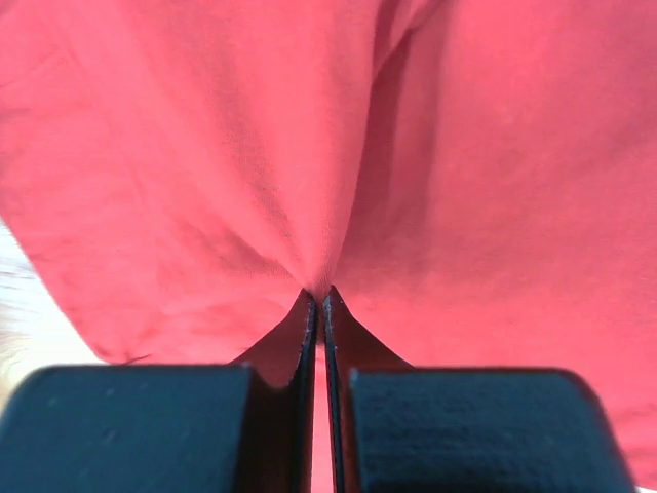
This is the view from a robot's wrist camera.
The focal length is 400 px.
Which is the closer of the two, the point at <641, 421> or the point at <305, 107>?
Answer: point at <305, 107>
Please tell me the depth of the point at <488, 151> as seen from the camera. Measure in m. Just the number.
Answer: 0.135
Say whether the point at <543, 216> is located less than 0.07m from the camera that shot this. Return a boolean.
Answer: False
